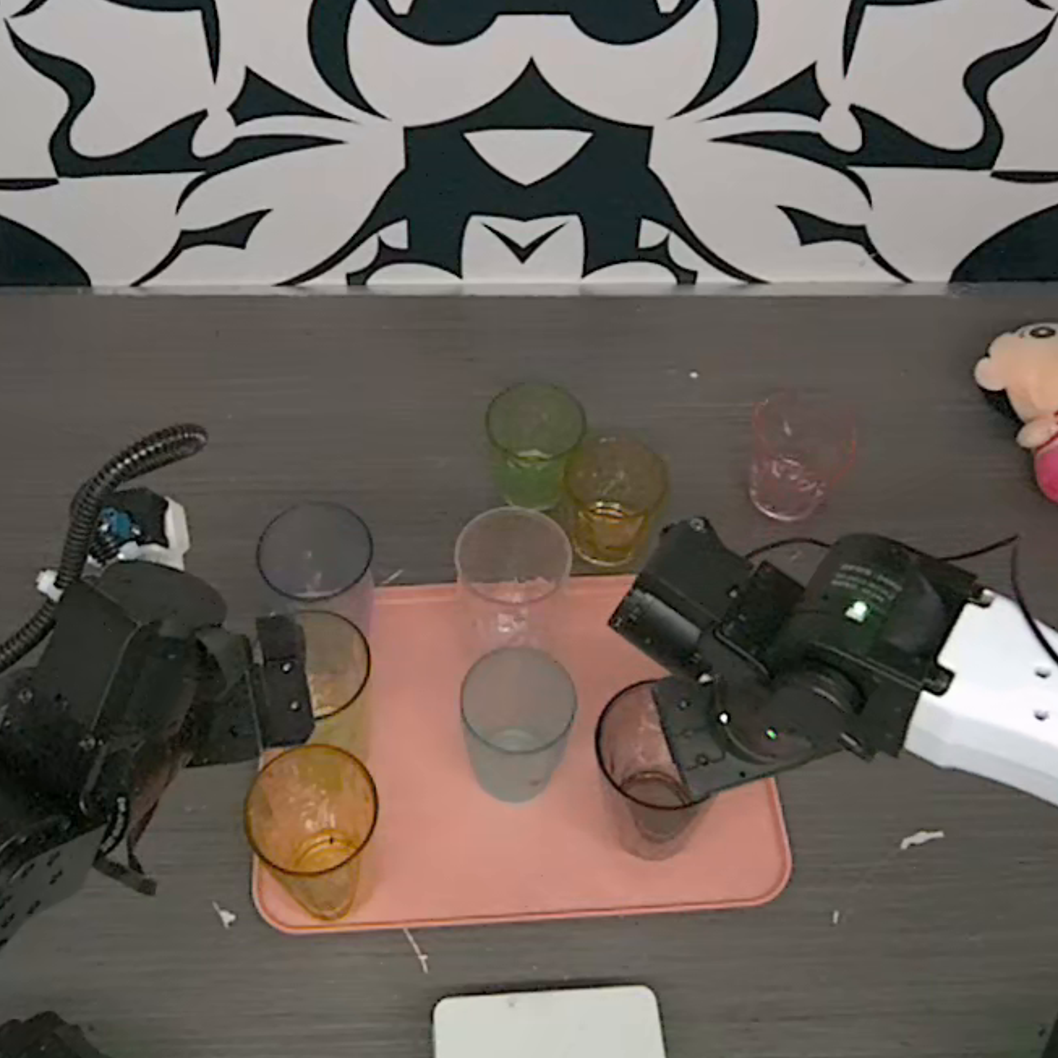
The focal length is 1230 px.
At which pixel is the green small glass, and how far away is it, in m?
(535, 436), 1.089 m
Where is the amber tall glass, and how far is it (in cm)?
(324, 799), 79.1 cm
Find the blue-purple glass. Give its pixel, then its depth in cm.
(313, 553), 88.0 cm
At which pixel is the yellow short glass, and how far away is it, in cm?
(614, 483), 104.1 cm
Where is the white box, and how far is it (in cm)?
(563, 1055), 75.2 cm
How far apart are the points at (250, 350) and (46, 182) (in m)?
0.253
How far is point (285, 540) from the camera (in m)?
0.888
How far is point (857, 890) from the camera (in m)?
0.865
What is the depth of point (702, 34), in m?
1.071
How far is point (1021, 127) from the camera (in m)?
1.151
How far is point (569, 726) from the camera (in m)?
0.825
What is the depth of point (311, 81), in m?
1.104
